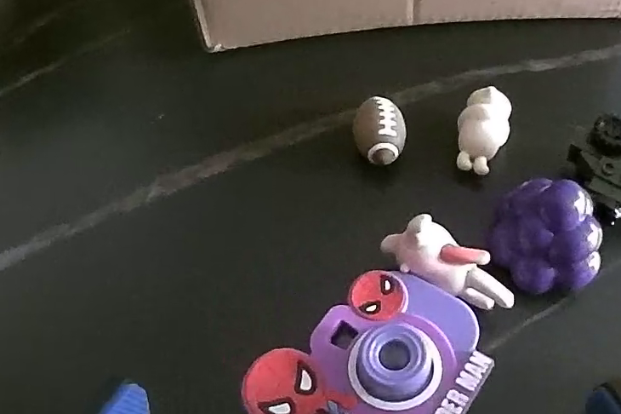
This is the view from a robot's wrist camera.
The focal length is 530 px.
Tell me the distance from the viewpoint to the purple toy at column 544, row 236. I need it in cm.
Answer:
~15.6 cm
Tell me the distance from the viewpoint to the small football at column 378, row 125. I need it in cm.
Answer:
~19.1 cm
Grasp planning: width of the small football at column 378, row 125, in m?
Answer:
~0.020 m
